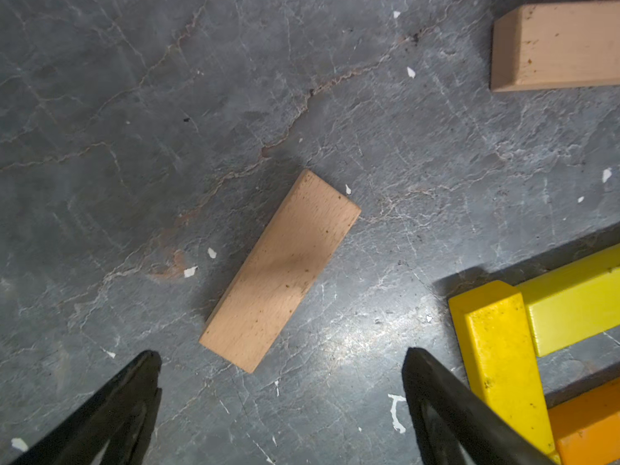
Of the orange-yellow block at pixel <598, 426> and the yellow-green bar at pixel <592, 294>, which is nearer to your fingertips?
yellow-green bar
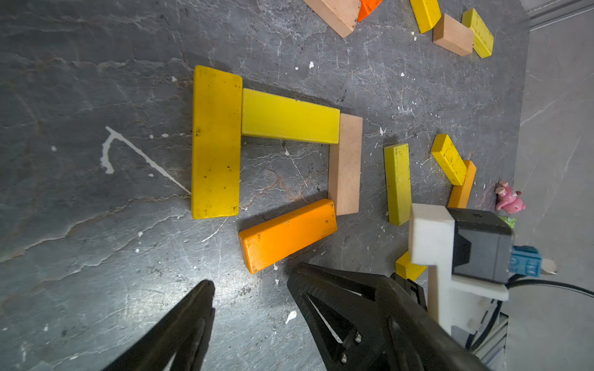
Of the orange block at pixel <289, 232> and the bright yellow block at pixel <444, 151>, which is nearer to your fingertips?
orange block
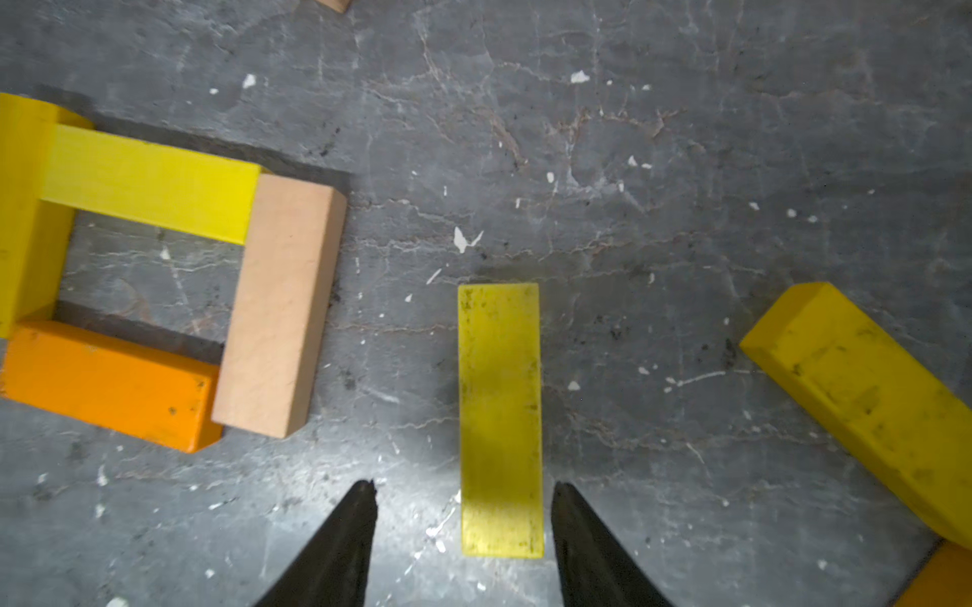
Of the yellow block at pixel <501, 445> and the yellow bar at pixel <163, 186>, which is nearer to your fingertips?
yellow block
